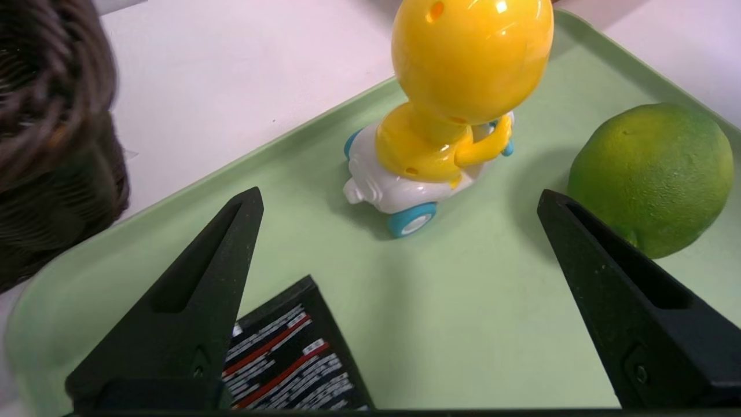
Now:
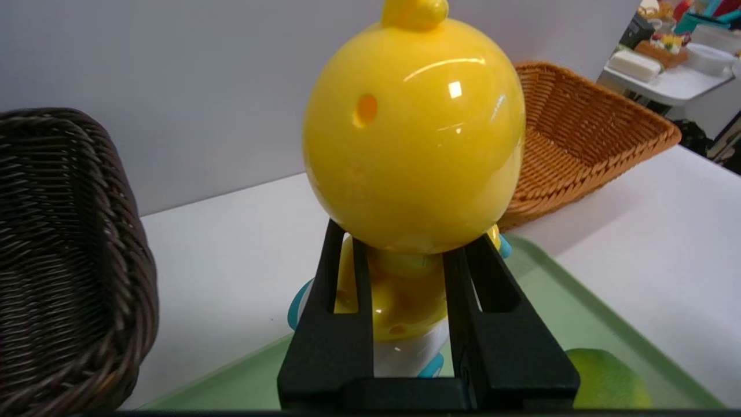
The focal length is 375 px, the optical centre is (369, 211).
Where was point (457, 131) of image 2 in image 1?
moved
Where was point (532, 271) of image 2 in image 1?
[570, 50]
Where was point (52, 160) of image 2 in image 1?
out of view
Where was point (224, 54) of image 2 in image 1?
out of view
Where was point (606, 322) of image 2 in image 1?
[657, 96]
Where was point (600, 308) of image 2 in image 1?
[651, 81]
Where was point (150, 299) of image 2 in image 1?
[94, 38]
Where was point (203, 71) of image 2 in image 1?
out of view
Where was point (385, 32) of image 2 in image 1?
out of view
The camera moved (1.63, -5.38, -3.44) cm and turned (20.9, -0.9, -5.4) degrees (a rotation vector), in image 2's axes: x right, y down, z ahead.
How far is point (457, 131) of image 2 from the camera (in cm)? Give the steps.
Match in image 1: it moved, so can't triangulate
Depth by eye ≈ 6.3 cm
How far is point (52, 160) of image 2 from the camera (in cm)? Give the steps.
Match in image 1: out of view, so can't triangulate
Depth by eye ≈ 23.7 cm
